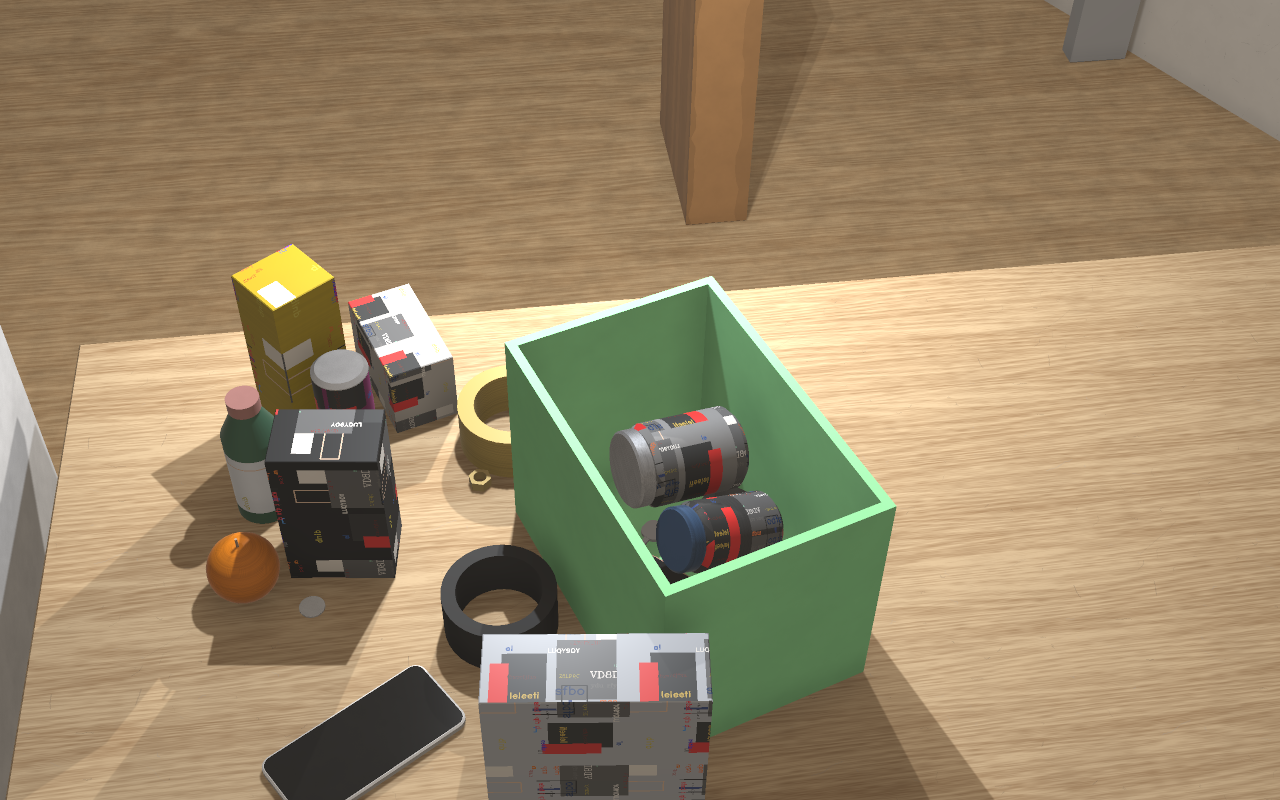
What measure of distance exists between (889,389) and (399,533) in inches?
20.54

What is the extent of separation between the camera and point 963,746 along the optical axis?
4.273 ft

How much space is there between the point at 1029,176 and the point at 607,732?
7.818ft

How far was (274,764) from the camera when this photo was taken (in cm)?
127.2

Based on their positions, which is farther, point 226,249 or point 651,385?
point 226,249

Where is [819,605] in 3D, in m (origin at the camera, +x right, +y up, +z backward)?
(0.143, -0.164, -1.244)

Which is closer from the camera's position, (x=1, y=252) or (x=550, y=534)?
(x=550, y=534)

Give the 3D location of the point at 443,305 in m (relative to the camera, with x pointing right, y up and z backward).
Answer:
(-0.370, 0.178, -2.928)

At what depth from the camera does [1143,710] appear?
1330mm

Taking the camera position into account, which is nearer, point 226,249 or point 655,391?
point 655,391

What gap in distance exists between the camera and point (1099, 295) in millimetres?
1707

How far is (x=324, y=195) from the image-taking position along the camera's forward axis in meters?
3.157

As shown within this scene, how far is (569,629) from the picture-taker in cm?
138.1

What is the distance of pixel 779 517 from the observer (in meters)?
1.324

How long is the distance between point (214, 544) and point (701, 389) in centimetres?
47.6

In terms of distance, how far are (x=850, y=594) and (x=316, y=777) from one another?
458 millimetres

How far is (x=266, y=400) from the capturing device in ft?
4.934
